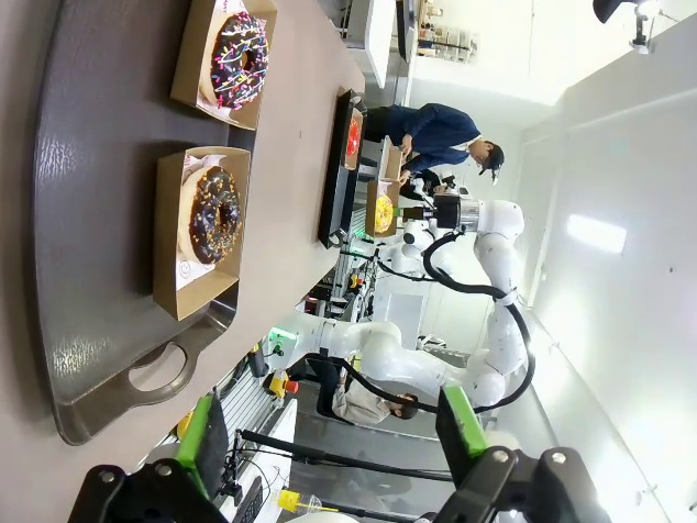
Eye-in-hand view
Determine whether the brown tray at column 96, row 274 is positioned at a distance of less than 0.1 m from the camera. Nope
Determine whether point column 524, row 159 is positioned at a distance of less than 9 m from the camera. Yep
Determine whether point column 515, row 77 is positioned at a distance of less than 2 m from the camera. Nope
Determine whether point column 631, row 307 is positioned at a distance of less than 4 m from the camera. Yep
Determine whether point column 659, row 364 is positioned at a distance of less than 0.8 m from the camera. Nope
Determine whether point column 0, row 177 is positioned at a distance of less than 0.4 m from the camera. Yep
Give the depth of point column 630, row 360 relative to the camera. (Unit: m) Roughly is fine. 2.2 m
